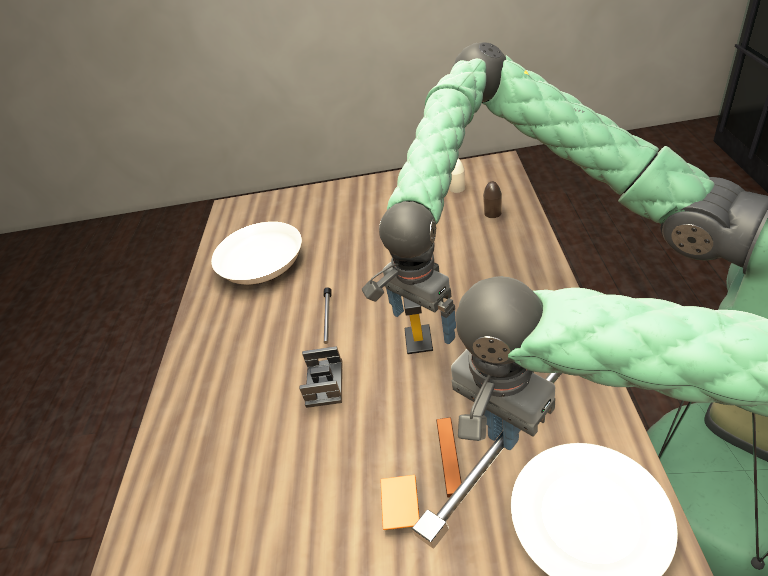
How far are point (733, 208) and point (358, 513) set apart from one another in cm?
88.1

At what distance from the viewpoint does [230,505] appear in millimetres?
1056

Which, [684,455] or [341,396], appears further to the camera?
[684,455]

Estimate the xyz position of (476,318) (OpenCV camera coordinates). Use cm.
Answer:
(8.8, 2.9, 52.9)

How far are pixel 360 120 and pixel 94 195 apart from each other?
5.713 ft

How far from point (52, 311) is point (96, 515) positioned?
1.366 meters

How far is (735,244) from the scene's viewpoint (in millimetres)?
1011

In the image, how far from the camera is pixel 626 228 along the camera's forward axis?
268.6 cm

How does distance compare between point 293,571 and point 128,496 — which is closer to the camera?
point 293,571

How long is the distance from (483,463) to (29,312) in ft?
9.947

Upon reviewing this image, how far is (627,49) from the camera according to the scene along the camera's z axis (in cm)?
302.4

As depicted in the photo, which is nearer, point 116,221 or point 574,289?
point 574,289

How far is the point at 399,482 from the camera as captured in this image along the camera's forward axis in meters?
1.014

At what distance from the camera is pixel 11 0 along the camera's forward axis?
272.3 centimetres

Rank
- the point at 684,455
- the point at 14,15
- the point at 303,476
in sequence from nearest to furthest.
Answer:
the point at 303,476
the point at 684,455
the point at 14,15

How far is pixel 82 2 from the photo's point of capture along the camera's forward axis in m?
2.744

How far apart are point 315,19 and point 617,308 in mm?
2790

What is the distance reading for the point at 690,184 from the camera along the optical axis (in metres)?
1.040

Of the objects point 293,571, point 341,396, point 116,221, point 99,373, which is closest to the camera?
point 293,571

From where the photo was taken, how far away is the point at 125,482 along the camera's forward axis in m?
1.131

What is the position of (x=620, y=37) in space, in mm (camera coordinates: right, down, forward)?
(1272, -1348, 2979)

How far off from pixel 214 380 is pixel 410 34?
230.7 cm

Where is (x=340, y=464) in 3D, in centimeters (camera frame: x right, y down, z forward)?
(-8.5, 34.5, 108.3)
